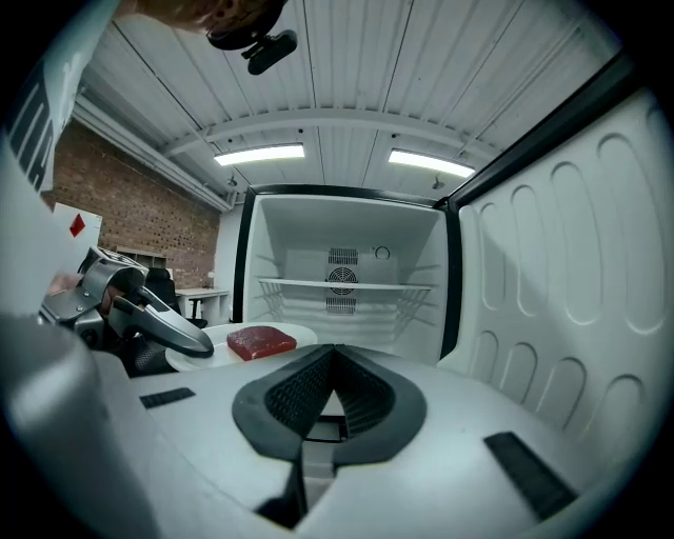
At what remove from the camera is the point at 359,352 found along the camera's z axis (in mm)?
97

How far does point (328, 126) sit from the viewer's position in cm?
156.1

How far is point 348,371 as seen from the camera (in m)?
0.087

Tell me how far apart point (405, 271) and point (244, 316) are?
0.400 m

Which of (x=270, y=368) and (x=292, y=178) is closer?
(x=270, y=368)

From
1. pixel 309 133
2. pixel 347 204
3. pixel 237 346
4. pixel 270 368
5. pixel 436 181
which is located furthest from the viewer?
pixel 436 181

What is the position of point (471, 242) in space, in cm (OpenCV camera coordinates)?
(21.1, -3.7, 20.1)

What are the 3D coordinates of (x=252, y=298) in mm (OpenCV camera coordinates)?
(-152, 58, 268)

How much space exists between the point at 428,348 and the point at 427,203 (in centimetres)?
30.2

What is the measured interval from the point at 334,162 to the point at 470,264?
2.651 metres

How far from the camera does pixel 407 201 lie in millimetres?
278

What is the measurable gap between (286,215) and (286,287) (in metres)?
0.222

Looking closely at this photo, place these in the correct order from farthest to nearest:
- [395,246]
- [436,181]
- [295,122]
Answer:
[436,181] > [295,122] > [395,246]

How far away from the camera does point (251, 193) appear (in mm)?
269

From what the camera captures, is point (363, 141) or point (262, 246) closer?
point (262, 246)

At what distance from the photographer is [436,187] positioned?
201.6 cm

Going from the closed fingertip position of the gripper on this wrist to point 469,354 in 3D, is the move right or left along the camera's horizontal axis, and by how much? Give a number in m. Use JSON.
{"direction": "right", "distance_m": 0.206}

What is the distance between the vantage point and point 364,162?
2.209 m

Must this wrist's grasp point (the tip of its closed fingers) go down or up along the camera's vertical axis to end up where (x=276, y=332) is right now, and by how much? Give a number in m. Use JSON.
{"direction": "down", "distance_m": 0.030}

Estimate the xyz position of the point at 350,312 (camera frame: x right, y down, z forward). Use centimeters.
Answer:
(4.4, 13.7, 46.4)

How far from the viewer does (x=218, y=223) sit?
10.490 ft

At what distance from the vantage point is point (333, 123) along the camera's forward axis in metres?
1.345

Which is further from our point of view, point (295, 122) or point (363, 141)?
point (363, 141)

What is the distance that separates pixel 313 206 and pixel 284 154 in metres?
1.894

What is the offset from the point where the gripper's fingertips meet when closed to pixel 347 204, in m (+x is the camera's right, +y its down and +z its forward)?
(0.029, -0.169, 0.179)

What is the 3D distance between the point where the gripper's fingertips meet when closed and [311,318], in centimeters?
37.0

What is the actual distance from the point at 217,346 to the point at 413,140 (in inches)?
100.11
